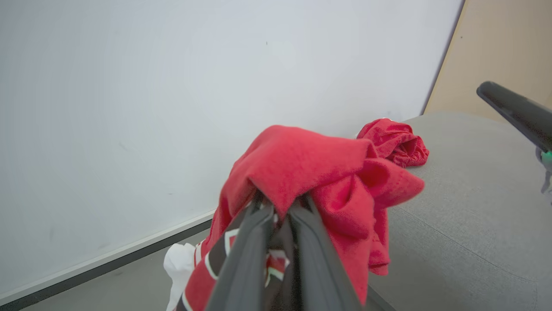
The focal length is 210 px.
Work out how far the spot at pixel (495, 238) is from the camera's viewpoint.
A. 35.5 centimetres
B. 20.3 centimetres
A
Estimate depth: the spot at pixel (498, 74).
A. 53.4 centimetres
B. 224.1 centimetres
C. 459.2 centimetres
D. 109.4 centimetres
D
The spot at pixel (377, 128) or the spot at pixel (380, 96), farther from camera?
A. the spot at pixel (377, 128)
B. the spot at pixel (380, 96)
B
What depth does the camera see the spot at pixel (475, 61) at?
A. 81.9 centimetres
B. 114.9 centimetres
B
